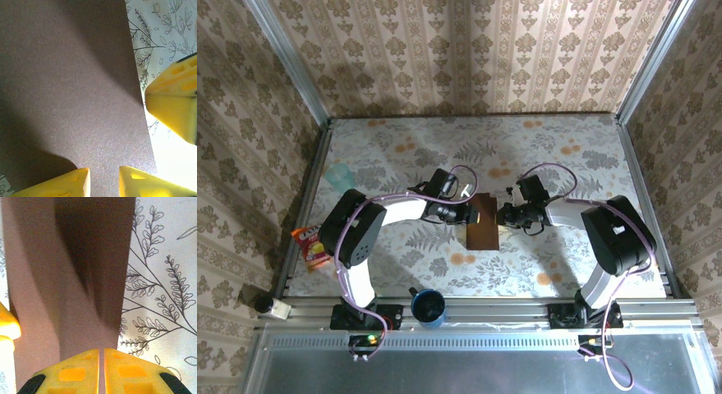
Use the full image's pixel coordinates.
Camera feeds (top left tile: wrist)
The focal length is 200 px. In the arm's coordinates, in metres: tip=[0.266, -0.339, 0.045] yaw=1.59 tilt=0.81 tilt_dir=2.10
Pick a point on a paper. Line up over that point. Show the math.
Paper: pixel (49, 85)
Spot straight below the gripper: (73, 162)
Gap right in the image ≈ -0.014 m
Gap up in the image ≈ 0.044 m
Image right, in the arm's axes = (cos(yaw), sin(yaw)) = (cos(1.59), sin(1.59)) = (-0.019, 1.000)
Image up, in the arm's axes = (-sin(yaw), cos(yaw)) = (-1.000, -0.019)
Move = gap right * image right + gap up * image up = -0.014 * (-0.019, 1.000) + 0.044 * (-1.000, -0.019) = (-0.044, -0.015) m
New position = tip + move = (0.266, -0.339) + (-0.044, -0.015) = (0.222, -0.354) m
Distance to move = sqrt((-0.044)^2 + (-0.015)^2) = 0.046 m
Lined up to begin with (within 0.02 m)? 0.046 >= 0.02, so no
